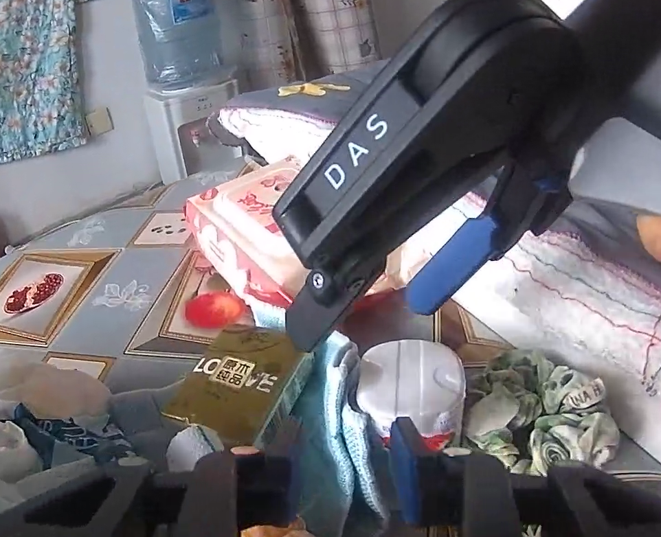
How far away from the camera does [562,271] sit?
25.0 centimetres

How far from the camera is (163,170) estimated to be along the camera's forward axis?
5.724ft

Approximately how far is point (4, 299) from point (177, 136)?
123.2 centimetres

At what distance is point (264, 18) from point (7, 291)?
1.452m

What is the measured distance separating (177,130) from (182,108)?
73 millimetres

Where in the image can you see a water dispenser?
[185,66]

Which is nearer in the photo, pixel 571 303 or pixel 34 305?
pixel 571 303

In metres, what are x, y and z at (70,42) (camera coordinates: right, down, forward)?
(-0.849, -0.754, 1.413)

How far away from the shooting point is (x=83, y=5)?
4.570ft

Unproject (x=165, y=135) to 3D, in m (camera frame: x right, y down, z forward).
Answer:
(-0.535, -0.439, 1.583)

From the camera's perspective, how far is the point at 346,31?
1683 millimetres

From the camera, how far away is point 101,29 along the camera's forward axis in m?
1.466

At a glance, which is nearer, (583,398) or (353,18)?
(583,398)

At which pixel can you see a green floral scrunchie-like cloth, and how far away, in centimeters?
(543, 410), 21.3 centimeters

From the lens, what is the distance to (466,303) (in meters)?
0.300

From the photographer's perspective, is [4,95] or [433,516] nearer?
[433,516]

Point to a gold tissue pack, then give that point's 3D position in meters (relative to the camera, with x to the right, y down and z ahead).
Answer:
[240, 383], at (-0.043, 0.054, 0.239)

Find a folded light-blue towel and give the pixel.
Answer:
(343, 431)

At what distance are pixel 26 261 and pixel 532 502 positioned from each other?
1.734 ft

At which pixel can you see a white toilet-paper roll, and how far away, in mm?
(412, 383), 195 mm

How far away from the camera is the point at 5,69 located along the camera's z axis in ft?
4.393

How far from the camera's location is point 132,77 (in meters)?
1.601
